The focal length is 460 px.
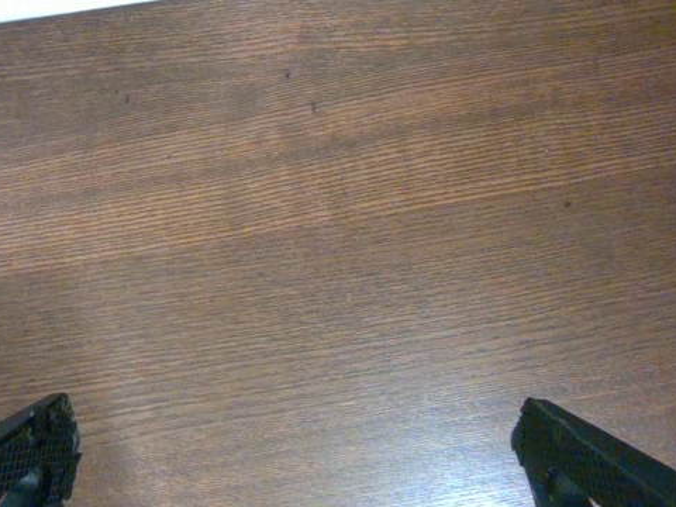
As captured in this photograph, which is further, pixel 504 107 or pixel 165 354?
pixel 504 107

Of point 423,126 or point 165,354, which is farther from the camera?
point 423,126

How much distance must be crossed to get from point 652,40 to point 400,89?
0.159 metres

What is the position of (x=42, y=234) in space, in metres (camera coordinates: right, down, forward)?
(-0.172, -0.011, 0.251)

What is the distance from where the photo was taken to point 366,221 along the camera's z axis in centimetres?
27.2

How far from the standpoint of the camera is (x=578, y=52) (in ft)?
0.955

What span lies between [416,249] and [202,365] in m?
0.142

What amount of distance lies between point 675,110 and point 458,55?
0.449 feet

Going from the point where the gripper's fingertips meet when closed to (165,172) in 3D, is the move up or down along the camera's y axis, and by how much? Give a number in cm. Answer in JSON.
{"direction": "up", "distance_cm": 8.2}

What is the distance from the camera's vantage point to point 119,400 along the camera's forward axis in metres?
0.251

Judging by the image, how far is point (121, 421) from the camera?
0.824 feet

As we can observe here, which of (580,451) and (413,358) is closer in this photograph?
(580,451)

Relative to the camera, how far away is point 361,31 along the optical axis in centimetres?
27.7

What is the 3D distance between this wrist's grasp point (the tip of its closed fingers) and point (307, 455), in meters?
0.186

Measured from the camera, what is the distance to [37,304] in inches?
9.80

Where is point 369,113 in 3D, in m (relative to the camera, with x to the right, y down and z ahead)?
(0.018, -0.084, 0.275)

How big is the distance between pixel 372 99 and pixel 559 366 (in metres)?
0.193

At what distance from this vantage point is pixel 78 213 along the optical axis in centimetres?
25.4

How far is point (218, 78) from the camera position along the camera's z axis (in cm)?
26.6

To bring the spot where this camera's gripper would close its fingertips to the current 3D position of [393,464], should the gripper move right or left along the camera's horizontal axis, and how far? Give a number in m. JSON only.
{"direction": "right", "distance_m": 0.041}

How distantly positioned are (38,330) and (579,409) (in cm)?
31.9

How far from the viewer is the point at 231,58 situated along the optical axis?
26.8 cm

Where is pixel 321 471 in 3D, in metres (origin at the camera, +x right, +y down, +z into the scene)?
(-0.010, 0.125, 0.262)

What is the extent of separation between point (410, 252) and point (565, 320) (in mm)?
100

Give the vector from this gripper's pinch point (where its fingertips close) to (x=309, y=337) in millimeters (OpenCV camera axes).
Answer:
(-8, 14, 170)
